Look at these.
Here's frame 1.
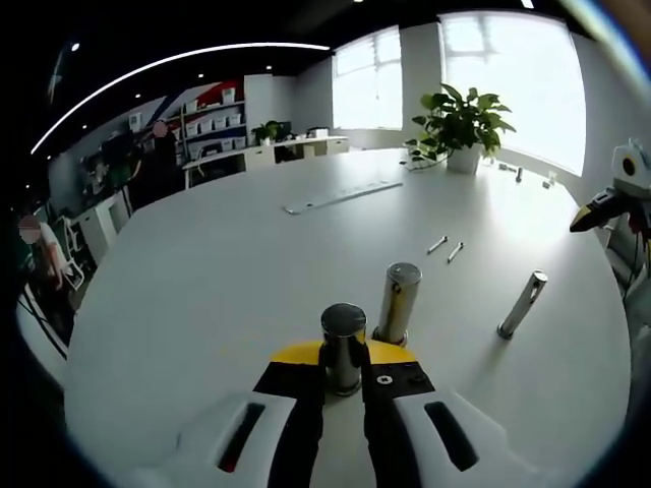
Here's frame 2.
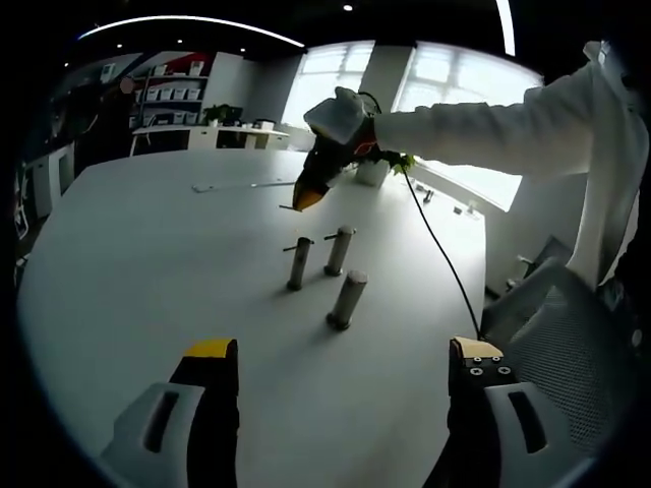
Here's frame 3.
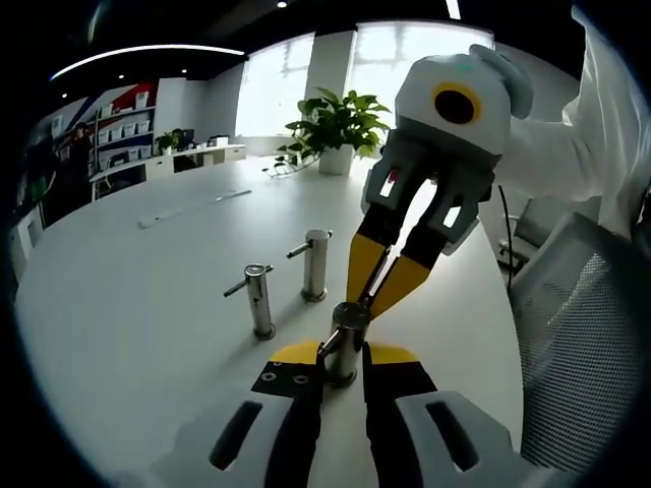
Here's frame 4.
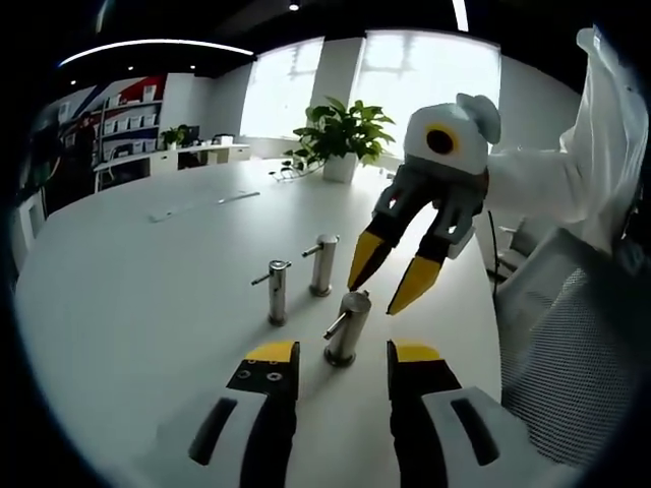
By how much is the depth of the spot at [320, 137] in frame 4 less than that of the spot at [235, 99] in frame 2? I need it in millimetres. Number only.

3085

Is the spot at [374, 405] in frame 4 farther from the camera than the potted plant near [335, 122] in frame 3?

No

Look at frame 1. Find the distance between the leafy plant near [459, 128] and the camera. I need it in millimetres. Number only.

592

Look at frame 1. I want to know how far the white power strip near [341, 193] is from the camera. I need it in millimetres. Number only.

441

